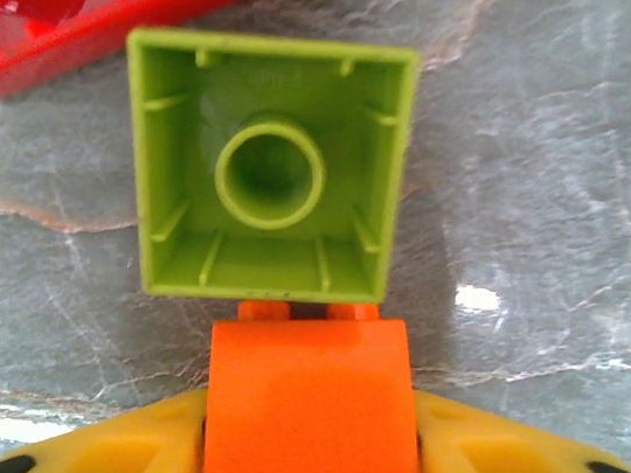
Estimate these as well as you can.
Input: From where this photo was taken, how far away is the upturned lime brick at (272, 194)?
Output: around 69 mm
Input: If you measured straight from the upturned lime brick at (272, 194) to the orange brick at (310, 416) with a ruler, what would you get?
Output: around 34 mm
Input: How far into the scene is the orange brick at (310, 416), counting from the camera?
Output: around 68 mm
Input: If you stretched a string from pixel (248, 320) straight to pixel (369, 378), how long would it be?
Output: around 21 mm
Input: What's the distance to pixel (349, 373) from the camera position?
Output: around 70 mm
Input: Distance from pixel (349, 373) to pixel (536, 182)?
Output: around 47 mm
